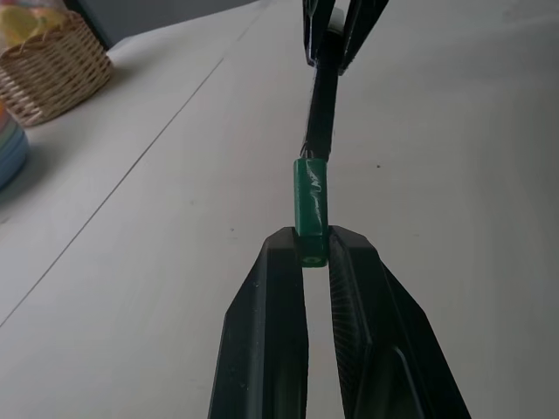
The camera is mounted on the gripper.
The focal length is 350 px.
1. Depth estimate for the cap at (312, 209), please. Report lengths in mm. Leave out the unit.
102
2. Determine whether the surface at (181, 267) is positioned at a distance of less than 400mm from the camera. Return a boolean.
true
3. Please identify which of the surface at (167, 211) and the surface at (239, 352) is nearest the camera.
surface at (239, 352)
